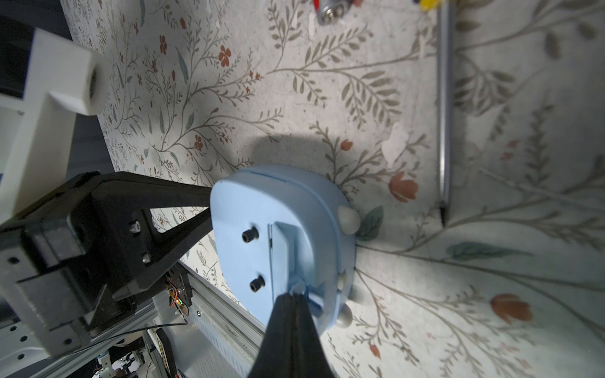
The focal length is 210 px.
Going straight from the back cover at x=283, y=255 to pixel x=364, y=119 covers 7.1 cm.
The estimated distance from pixel x=492, y=310 to pixel x=524, y=77 is 8.3 cm.
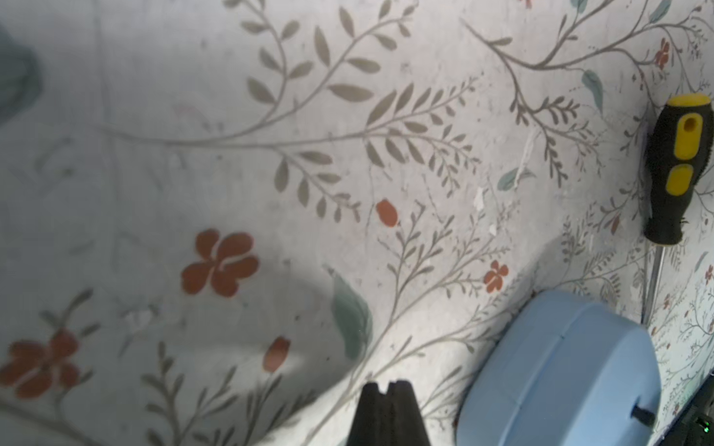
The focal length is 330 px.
Going straight from the alarm at x=560, y=401 to the black-and-yellow screwdriver at x=677, y=167 covers 14.3 cm.
The estimated distance from pixel x=434, y=304 to pixel x=590, y=44 is 12.6 cm.
